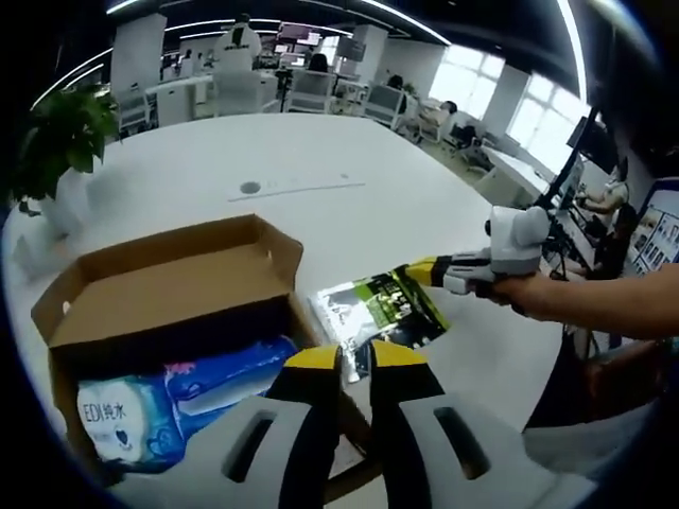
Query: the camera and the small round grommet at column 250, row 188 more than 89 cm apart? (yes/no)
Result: No.
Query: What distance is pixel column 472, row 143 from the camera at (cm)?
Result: 356.6
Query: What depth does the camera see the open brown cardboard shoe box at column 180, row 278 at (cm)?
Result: 19.0
